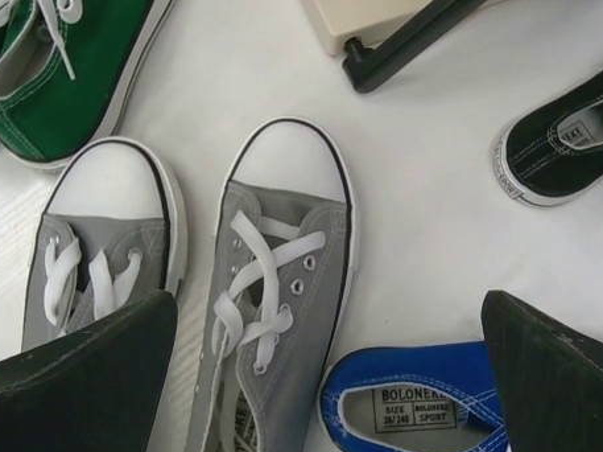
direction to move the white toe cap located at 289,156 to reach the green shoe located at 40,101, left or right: left
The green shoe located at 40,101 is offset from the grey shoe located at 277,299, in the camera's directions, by 0.136 metres to the left, 0.108 metres up and 0.021 metres forward.
